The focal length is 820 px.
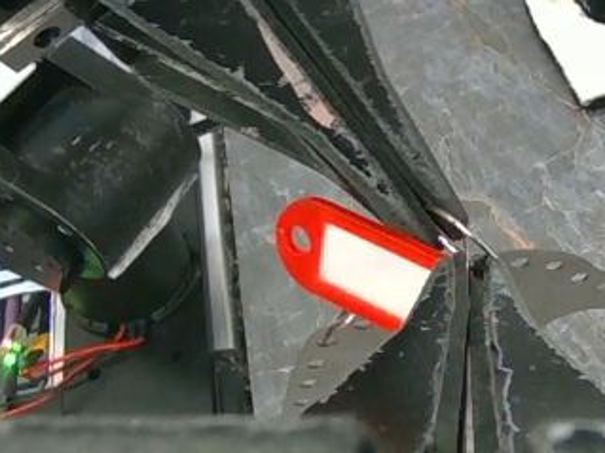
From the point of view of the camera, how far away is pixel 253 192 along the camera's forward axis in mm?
488

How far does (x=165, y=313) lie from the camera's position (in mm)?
438

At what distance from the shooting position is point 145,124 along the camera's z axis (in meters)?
0.35

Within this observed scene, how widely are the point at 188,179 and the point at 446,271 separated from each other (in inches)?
9.89

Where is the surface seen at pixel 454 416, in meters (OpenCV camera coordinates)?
(0.015, 0.019, 0.081)

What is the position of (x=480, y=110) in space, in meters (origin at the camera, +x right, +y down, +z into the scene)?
(0.110, -0.071, 0.495)

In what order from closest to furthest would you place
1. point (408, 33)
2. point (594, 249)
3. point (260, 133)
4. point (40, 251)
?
point (260, 133) < point (40, 251) < point (594, 249) < point (408, 33)

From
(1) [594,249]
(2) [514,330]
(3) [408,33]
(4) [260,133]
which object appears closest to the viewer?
(2) [514,330]

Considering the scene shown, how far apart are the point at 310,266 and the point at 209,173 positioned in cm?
33.0

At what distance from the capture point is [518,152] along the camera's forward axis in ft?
1.55

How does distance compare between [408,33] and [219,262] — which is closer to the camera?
[219,262]

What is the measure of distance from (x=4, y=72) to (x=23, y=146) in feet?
0.11

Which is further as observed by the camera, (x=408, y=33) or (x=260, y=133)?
(x=408, y=33)

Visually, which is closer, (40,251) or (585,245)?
(40,251)

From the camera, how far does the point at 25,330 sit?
0.46 metres

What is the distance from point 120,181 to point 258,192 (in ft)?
0.50

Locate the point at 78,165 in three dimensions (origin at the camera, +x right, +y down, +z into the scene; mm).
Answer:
(-82, -24, 337)

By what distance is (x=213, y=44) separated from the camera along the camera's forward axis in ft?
0.43

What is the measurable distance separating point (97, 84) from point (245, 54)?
0.23 m

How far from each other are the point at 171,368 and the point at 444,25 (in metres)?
0.28

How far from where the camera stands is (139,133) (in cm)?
34.8

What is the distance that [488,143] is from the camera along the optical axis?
0.48m

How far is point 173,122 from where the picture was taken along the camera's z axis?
1.176 feet
